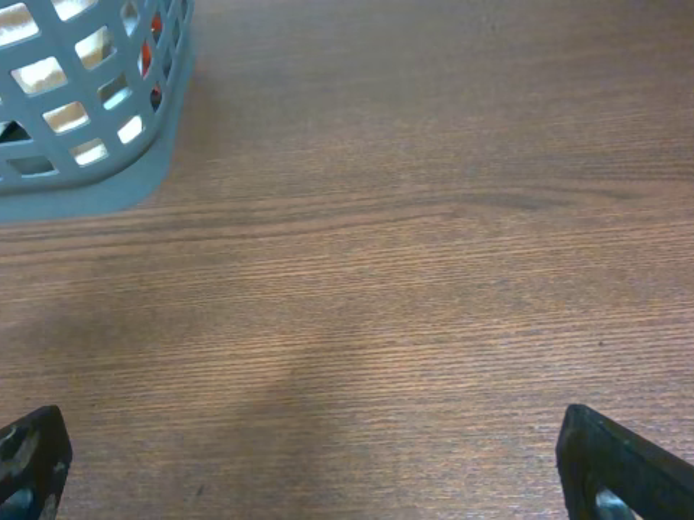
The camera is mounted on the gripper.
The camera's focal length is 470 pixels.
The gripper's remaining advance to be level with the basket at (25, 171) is 0.182 m.
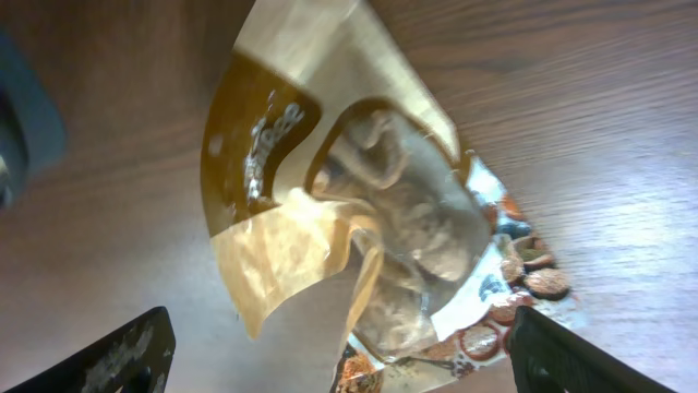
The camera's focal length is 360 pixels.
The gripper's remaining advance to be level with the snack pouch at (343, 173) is 0.072 m.
